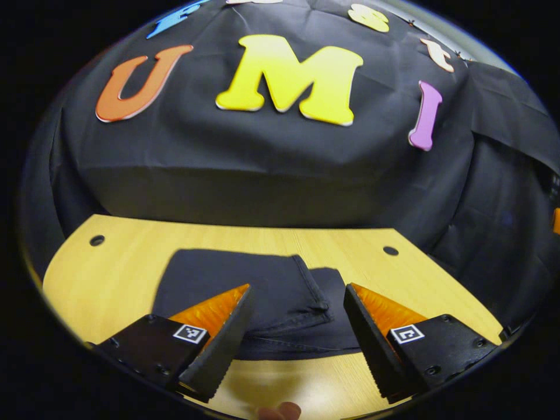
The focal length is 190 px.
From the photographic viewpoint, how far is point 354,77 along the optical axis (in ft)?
1.113

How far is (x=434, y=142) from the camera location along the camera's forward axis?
456 mm

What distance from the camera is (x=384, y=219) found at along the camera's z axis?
1.949 feet

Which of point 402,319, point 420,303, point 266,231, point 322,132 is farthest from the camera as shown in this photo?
point 266,231

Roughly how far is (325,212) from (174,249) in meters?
0.431

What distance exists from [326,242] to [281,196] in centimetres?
19.4

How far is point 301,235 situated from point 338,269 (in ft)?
0.553

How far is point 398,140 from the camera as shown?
1.451 feet

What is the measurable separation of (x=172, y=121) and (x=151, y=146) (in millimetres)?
88

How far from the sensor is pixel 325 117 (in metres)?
0.397

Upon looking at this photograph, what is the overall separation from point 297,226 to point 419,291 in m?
0.401

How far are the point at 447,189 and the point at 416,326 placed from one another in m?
0.853

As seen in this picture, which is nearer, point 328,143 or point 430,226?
point 328,143

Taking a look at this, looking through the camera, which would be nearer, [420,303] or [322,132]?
[420,303]

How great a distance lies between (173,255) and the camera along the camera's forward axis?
361 mm

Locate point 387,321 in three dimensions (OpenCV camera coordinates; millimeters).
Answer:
(57, 70, 72)

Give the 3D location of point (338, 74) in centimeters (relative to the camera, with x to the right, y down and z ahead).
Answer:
(13.0, -39.2, 33.8)

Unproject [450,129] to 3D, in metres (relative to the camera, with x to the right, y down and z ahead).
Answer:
(0.651, -0.374, 0.432)

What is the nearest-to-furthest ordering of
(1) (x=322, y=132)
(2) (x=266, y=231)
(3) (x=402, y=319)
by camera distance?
(3) (x=402, y=319), (1) (x=322, y=132), (2) (x=266, y=231)

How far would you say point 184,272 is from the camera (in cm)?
31.9

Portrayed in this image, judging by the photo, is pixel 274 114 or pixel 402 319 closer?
pixel 402 319

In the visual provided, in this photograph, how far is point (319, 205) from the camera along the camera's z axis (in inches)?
20.61

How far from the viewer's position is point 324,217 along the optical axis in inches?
21.70
